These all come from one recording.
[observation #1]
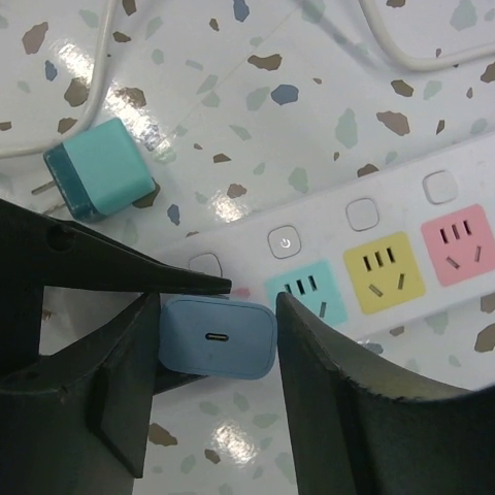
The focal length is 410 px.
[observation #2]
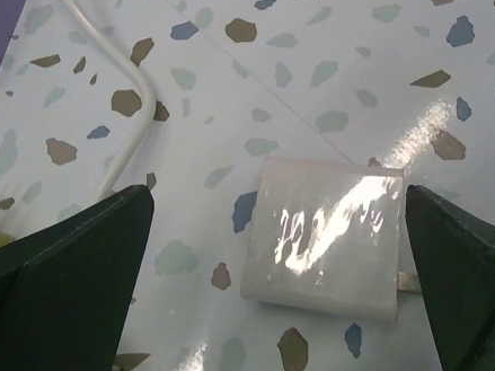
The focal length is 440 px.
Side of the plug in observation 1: left.
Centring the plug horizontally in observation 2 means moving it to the left.
